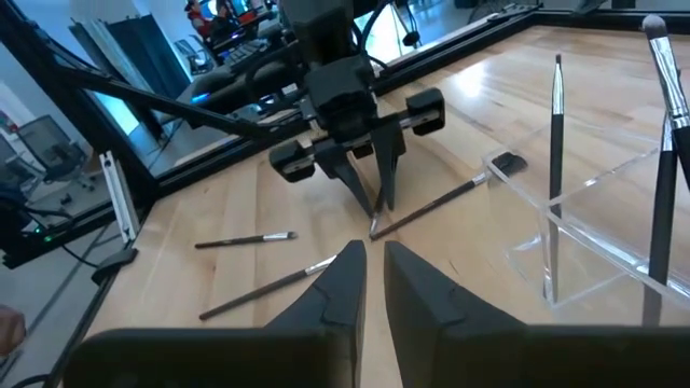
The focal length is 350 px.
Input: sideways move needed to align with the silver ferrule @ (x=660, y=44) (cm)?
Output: 12.7 to the right
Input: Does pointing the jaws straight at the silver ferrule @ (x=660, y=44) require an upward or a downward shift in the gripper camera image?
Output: up
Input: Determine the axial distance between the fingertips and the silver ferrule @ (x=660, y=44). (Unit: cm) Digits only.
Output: 6.8
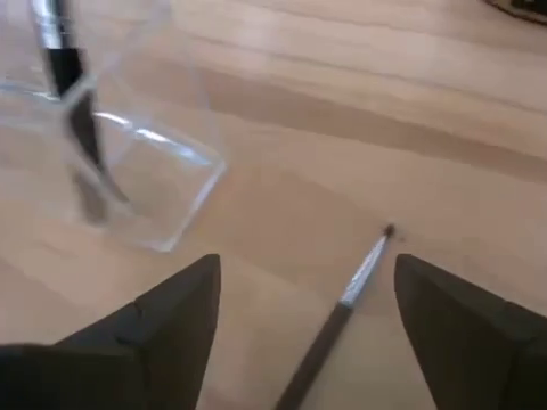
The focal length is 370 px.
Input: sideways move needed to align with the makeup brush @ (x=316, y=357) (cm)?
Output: 0.4 to the right
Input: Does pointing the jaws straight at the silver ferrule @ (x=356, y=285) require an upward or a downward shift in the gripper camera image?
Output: down
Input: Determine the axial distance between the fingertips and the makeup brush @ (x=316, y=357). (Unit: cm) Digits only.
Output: 0.8
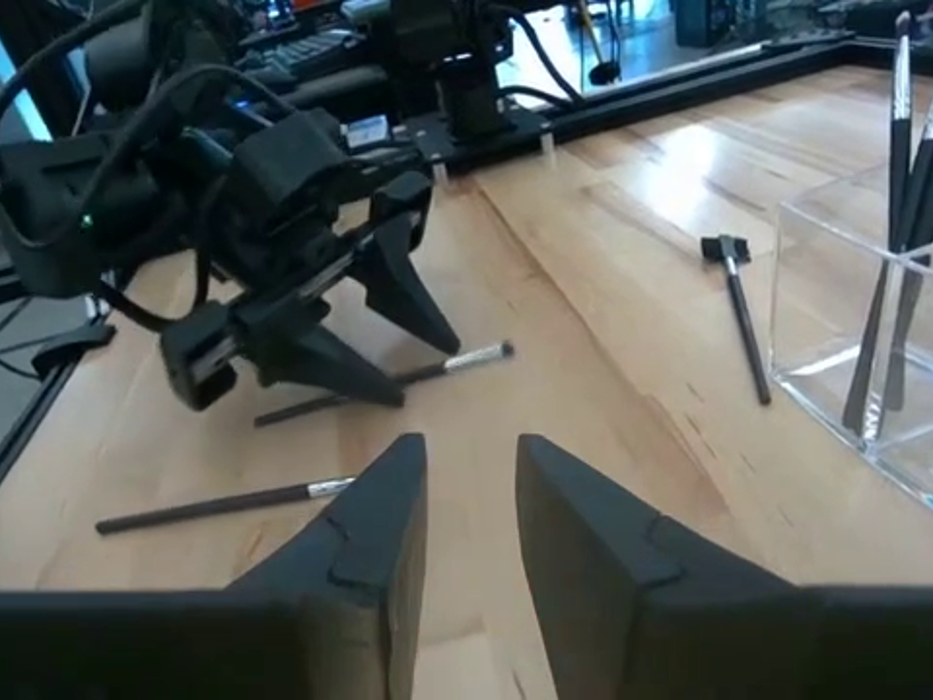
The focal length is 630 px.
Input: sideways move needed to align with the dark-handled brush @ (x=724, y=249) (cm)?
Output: 16.5 to the right
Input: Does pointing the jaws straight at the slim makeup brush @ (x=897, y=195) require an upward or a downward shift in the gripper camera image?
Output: up
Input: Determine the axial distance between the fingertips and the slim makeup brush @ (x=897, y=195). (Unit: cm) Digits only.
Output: 13.7
